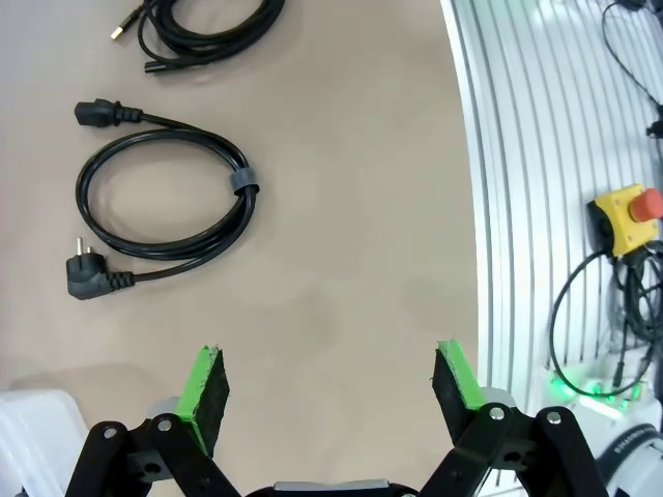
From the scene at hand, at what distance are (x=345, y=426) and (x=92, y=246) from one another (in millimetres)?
258

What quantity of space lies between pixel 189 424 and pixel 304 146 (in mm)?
224

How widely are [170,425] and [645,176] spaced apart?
2.158 feet

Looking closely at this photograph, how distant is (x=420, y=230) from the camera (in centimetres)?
27.8

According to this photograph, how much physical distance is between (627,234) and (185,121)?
0.50 m

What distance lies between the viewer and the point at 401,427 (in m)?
0.28

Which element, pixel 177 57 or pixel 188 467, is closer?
pixel 188 467

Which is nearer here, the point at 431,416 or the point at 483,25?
the point at 431,416

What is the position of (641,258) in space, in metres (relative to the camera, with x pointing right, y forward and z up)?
(0.434, 0.393, -0.004)

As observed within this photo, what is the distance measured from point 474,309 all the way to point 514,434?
0.20 m

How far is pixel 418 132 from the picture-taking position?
0.28m

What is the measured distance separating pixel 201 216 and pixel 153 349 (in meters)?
0.12

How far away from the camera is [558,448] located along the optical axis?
7.6 cm

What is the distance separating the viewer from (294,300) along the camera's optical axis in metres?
0.28

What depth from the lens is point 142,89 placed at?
0.902ft

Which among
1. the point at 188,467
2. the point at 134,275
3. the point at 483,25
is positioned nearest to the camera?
the point at 188,467

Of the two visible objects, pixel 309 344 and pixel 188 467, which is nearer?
pixel 188 467

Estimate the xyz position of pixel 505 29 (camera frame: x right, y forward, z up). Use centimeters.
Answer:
(24.7, 42.1, 31.9)

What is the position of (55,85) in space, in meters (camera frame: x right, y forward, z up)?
(-0.273, 0.274, 0.170)

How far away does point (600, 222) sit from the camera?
0.40m

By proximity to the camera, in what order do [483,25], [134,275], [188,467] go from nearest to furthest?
[188,467] < [134,275] < [483,25]

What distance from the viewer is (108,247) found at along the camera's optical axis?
0.28 metres

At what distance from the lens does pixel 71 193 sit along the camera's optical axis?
0.28 m
